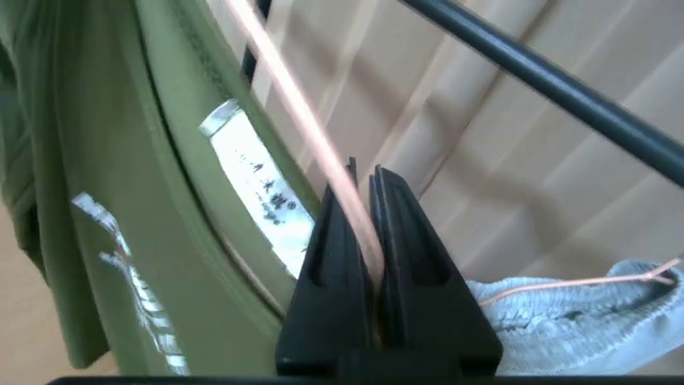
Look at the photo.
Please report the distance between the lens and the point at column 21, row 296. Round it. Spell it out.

Ninety-six centimetres

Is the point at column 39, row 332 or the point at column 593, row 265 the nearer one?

The point at column 593, row 265

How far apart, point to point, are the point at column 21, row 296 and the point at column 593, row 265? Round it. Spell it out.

One hundred thirty-five centimetres

